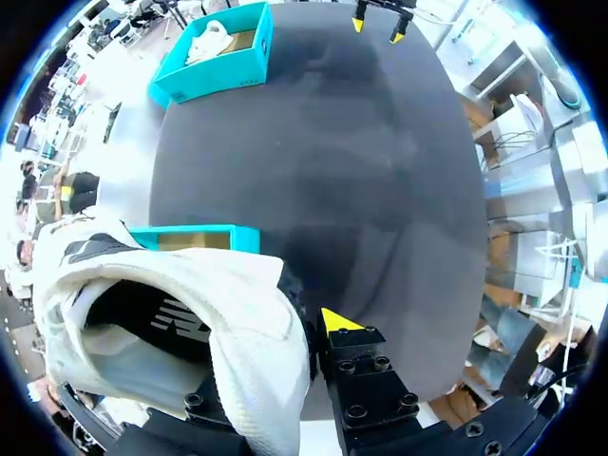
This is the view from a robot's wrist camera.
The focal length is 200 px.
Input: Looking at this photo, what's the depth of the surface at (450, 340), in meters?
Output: It's 0.409 meters away.
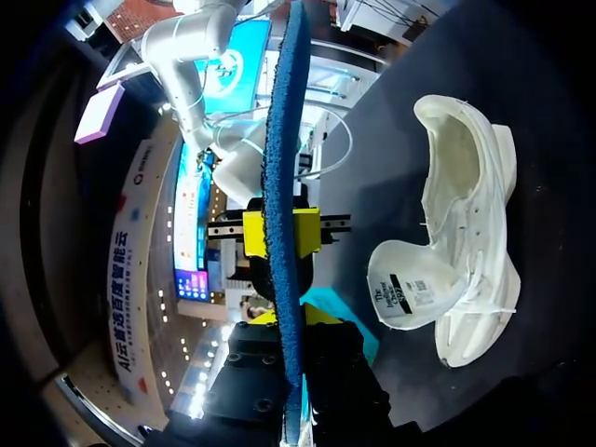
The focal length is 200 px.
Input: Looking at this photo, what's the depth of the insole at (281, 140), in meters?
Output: It's 0.051 meters away.
